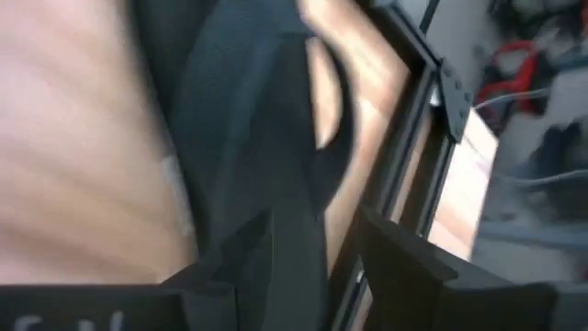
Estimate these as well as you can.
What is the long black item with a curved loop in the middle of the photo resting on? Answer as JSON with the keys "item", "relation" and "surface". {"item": "long black item with a curved loop", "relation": "on", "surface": "light wood-coloured surface"}
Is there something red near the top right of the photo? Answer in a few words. Yes, something red is there.
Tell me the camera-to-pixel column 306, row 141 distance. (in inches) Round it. roughly 9 inches
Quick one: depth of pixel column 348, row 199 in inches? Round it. roughly 10 inches
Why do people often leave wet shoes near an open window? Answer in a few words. To help them dry
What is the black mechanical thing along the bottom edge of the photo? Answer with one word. gripper
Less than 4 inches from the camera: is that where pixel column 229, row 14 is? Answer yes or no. no
